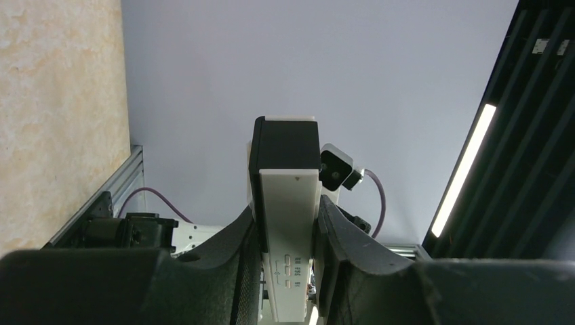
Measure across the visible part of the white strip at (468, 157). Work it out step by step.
Real span ≈ 122.4 cm
Endpoints: (435, 235), (491, 105)
Apparent span = √((491 - 435)² + (235 - 105)²) = 142 px
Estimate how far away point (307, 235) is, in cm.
11.8
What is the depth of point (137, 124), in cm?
75.8
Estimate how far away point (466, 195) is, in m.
2.370
